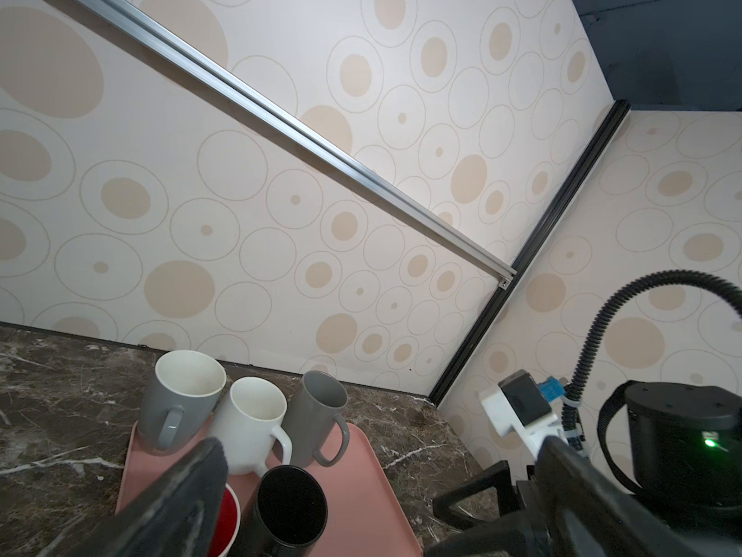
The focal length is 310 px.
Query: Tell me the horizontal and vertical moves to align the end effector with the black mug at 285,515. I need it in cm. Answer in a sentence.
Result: The move is 10.6 cm to the left and 30.4 cm down.
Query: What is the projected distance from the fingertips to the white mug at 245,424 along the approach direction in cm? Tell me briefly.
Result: Approx. 21.7 cm.
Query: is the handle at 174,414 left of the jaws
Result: Yes
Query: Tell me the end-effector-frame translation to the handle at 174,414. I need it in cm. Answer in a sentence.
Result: In the end effector's own frame, reaching the handle at 174,414 takes a move of 22.0 cm to the left, 18.8 cm down and 18.2 cm forward.
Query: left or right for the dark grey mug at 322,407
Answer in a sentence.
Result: It's left for the dark grey mug at 322,407.
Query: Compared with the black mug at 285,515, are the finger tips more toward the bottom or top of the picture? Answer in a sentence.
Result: The finger tips are closer to the top edge than the black mug at 285,515.
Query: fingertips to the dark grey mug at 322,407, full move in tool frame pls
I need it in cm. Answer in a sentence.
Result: The TCP reaches the dark grey mug at 322,407 after a tool-frame translation of 7.8 cm to the left, 27.1 cm down and 26.5 cm forward.
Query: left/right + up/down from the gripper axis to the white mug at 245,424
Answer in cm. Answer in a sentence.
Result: To center the white mug at 245,424 on the tool axis, the gripper moves 16.6 cm to the left and 24.4 cm down.
